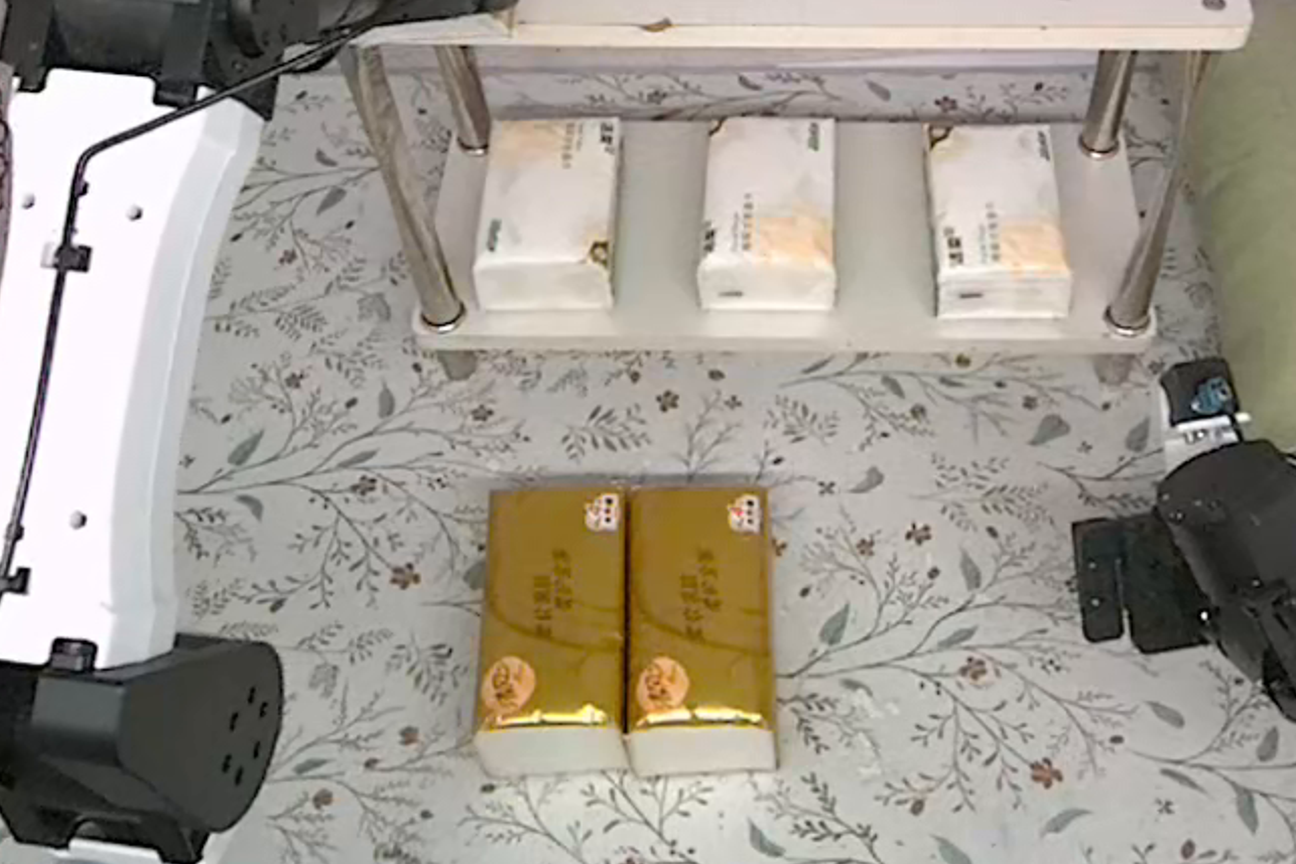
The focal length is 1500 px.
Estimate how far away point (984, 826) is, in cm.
85.8
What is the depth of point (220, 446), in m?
1.024
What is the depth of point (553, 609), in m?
0.865
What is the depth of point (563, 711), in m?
0.828
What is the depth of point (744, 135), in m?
1.042
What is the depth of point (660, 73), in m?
1.249
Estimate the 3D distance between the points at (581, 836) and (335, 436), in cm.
32.8
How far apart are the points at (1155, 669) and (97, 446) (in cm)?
67.3
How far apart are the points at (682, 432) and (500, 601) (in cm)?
19.0
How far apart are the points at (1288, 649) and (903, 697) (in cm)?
32.6
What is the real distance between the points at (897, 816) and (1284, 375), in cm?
36.4
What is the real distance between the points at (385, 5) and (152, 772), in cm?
32.6
